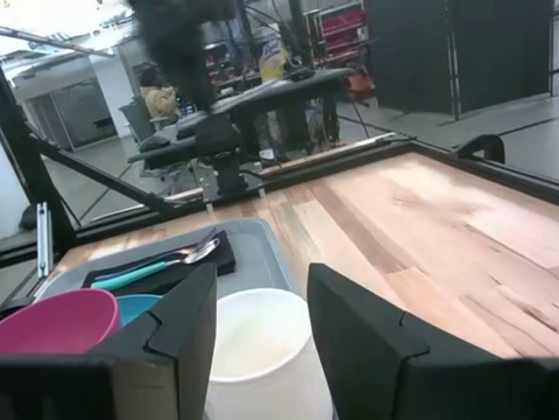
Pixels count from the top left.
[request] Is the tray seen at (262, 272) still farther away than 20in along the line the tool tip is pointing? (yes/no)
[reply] no
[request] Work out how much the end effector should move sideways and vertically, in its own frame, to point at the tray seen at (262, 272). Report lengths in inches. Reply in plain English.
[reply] Go 1.5in to the right and 7.4in down.
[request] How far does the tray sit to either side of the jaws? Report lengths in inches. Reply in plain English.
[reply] Close to 1.5in to the right.
